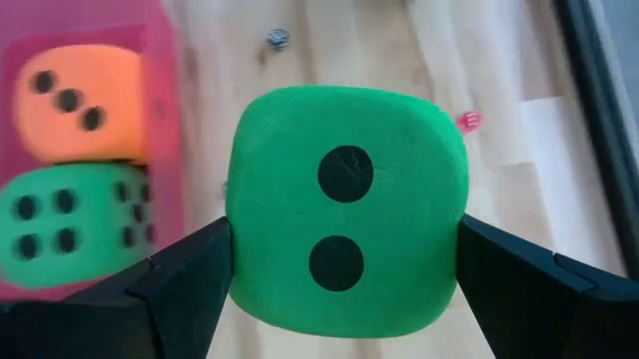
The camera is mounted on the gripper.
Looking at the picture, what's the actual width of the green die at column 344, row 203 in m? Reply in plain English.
The real-world width of the green die at column 344, row 203 is close to 0.071m.
